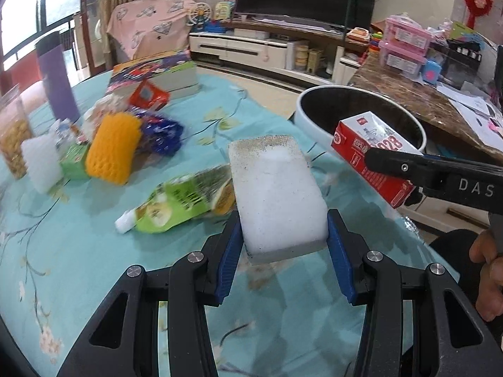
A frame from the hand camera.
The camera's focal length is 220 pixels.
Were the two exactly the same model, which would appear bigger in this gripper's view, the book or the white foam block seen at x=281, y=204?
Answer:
The white foam block.
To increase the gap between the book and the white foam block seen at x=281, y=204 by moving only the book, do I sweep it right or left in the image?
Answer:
Left.
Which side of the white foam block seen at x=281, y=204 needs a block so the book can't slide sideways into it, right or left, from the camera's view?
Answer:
Left.
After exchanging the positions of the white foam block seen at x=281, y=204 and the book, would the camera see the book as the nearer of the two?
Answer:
Yes.
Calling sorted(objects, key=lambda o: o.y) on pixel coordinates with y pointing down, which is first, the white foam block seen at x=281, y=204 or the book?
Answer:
The book.
